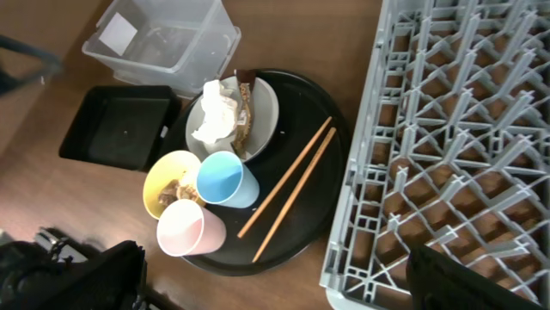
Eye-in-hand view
- If this picture were projected onto a screen, which side would the pink cup located at column 184, row 232 be on for the audience in front: left or right?
= left
- Which direction, right or left, in the camera's frame, would you tell someone to slide the gripper so it sits level with the blue cup located at column 224, row 185 side to side?
= left
- Suppose a hand presses on the camera-view right side of the pink cup located at column 184, row 232 and shoves it sideways; will the pink cup located at column 184, row 232 go toward the gripper or away from the gripper?
= away from the gripper
